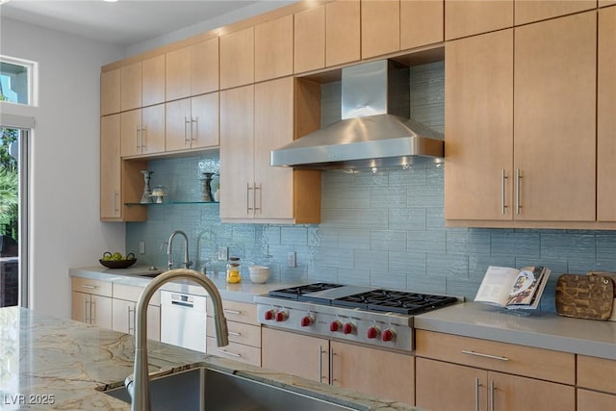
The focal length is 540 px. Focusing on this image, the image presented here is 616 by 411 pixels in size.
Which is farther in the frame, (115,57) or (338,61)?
(115,57)

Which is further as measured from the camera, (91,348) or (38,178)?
(38,178)

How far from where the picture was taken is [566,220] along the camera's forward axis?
2.54 m

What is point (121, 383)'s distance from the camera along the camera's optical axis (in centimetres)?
162

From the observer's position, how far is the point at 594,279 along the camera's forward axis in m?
2.60

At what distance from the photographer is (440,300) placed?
303 cm

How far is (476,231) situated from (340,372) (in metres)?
1.12

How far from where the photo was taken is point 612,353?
6.94 feet

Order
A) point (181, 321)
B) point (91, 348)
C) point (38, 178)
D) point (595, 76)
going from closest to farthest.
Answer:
point (91, 348) < point (595, 76) < point (181, 321) < point (38, 178)

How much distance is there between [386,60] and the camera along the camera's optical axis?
3.20m

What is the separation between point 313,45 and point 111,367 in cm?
243

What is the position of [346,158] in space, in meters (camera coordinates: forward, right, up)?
(3.09, 0.22, 0.27)

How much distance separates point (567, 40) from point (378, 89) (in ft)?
3.51

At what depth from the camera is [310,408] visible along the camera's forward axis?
60.1 inches

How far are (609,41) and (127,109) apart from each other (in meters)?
3.86

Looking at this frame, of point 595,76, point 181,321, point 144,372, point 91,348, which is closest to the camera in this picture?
point 144,372

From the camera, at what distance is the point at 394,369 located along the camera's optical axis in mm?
2771

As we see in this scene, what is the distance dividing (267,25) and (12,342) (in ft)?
8.51

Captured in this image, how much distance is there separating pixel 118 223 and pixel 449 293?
349 centimetres

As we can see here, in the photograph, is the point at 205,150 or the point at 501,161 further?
the point at 205,150

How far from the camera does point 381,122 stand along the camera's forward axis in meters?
3.15

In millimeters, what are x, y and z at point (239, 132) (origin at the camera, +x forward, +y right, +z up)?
(3955, -502, 534)

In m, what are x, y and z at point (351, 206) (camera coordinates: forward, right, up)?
(3.70, 0.30, -0.01)
